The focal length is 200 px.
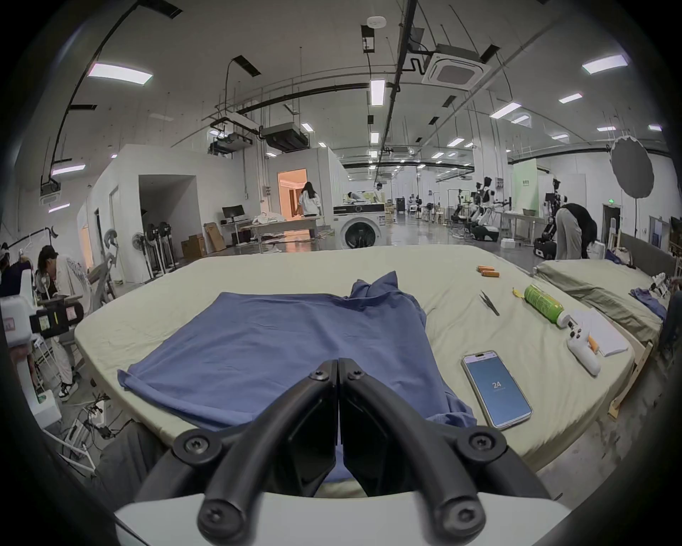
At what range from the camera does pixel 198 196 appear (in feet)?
14.889

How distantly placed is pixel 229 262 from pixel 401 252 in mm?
1027

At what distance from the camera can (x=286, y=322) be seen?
1.519 ft

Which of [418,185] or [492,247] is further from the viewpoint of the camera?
[418,185]

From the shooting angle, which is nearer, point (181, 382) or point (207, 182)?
point (181, 382)

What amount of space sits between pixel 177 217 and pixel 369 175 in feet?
24.255

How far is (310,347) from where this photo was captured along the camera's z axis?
0.376m

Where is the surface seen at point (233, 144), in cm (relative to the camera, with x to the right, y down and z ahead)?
(-348.0, -418.6, 507.1)

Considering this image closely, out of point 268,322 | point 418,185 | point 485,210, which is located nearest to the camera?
point 268,322

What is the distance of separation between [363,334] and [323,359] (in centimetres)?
10.3

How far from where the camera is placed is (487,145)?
15.625 feet

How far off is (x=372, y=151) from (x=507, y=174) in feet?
18.356

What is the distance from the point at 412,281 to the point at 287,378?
1.684 feet

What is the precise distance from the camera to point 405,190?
772.6 centimetres

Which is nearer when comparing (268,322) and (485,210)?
(268,322)

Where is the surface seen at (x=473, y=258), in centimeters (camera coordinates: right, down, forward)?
(65.7, -7.4, 86.5)

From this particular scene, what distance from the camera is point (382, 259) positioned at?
0.948 metres

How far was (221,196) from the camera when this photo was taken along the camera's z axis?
547.1 centimetres

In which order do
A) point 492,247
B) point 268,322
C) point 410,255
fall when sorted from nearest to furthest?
point 268,322 → point 410,255 → point 492,247

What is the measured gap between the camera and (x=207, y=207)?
4.971 m

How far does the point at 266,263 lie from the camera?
1.058m

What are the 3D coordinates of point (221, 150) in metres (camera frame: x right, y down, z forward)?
(-4.048, -4.148, 5.242)

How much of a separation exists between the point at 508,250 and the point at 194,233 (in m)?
7.986
